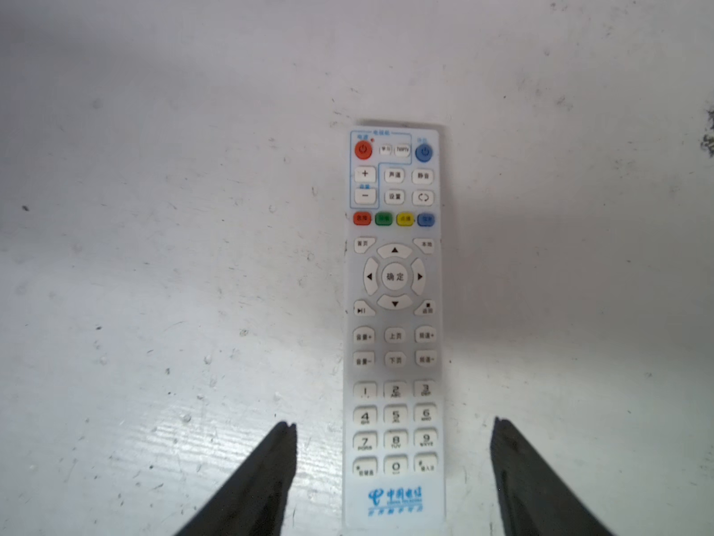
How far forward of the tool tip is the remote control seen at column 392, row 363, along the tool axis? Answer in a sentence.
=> Projected onto the approach axis, the distance from the fingertips to the remote control seen at column 392, row 363 comes to 4.7cm.
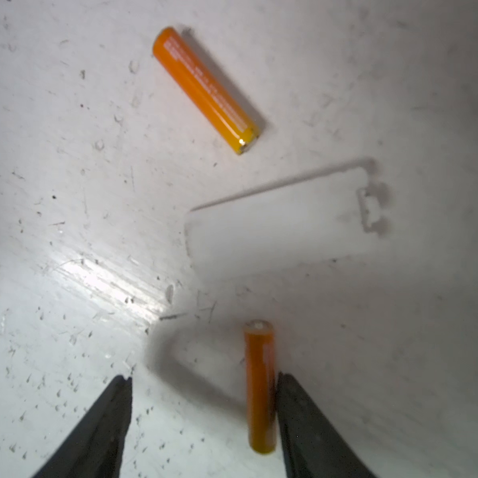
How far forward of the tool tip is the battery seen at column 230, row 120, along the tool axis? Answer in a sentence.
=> Projected onto the approach axis, the distance from the fingertips to the battery seen at column 230, row 120 comes to 2.7cm.
